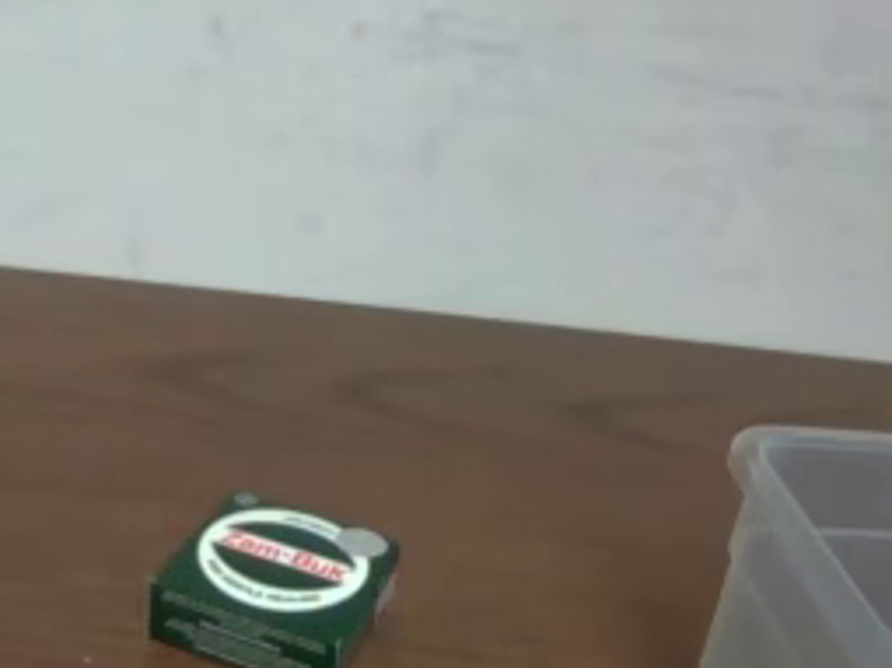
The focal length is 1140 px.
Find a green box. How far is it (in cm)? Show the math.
Location: (267, 592)
Edge pixels: (172, 552), (373, 623)
Size in pixels = √((373 - 172)² + (623 - 552)²) = 213 px
Real size ≈ 6.9 cm
Depth = focal length · real size / size in pixels = 1140 · 6.9 / 213 = 36.9 cm
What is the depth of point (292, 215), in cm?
59.1
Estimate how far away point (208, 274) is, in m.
0.606
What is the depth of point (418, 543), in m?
0.437
